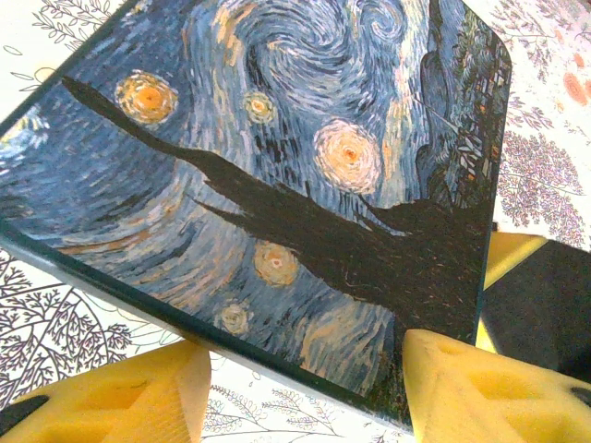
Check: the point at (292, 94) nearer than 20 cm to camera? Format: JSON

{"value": true}

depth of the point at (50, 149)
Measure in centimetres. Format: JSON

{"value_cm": 7.0}

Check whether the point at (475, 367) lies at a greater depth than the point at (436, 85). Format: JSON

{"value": false}

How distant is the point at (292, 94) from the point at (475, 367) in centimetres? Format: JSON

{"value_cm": 8.0}

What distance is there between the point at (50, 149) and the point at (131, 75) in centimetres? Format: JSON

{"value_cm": 2.4}

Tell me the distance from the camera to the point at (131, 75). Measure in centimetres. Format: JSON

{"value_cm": 8.1}

